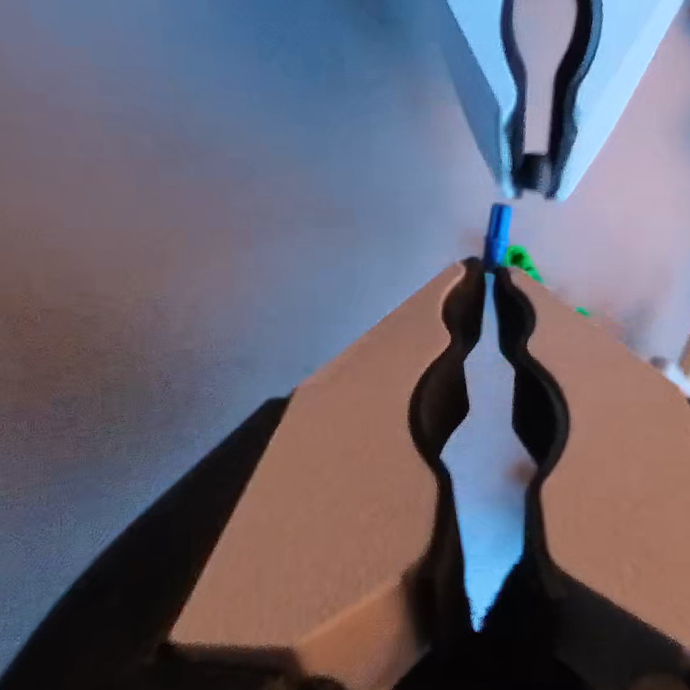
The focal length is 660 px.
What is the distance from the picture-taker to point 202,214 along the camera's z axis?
0.516 feet

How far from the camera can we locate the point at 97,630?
0.073m

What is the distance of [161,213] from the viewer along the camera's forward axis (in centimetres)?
15.5

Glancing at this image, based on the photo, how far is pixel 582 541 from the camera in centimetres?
7.0

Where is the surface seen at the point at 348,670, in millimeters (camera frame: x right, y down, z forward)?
(2, 33, 68)

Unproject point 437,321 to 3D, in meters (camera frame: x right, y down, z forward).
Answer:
(0.017, -0.004, 0.112)

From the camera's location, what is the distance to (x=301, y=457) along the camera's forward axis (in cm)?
8.9

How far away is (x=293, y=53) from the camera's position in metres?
0.162

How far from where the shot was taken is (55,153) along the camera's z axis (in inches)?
5.93

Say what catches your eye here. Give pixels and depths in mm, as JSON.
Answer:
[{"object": "short blue pin", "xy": [499, 227], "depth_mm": 150}]

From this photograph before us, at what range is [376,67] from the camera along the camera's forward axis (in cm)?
16.6
